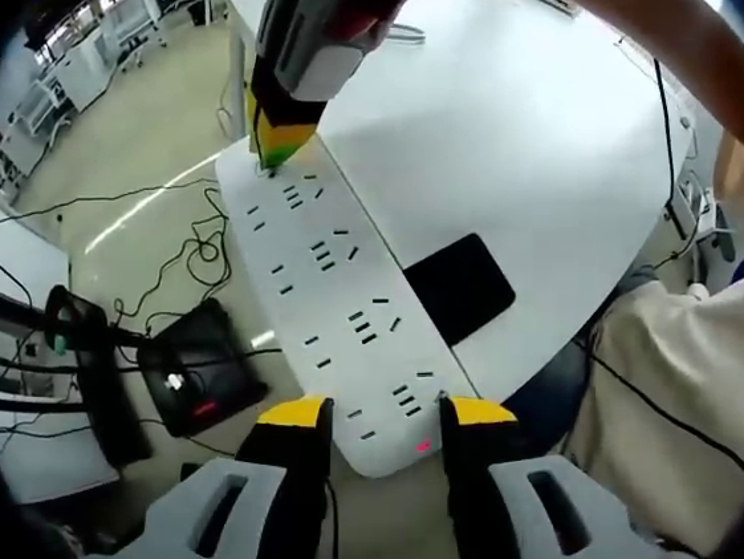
Prompt: To grasp the long white power strip near column 322, row 283, what opening width is needed in inches? Round it. Reply in plain English.
Response: Roughly 3 inches.

Prompt: Of the long white power strip near column 322, row 283 and the white table near column 535, row 124, which is a longer way from the camera? Reply in plain English.
Response: The white table is deeper.

Prompt: Work out how far the small red light near column 419, row 446 is from the camera's viewpoint. Report lengths in inches. Round it. Reply in plain English.
Response: Looks like 5 inches.

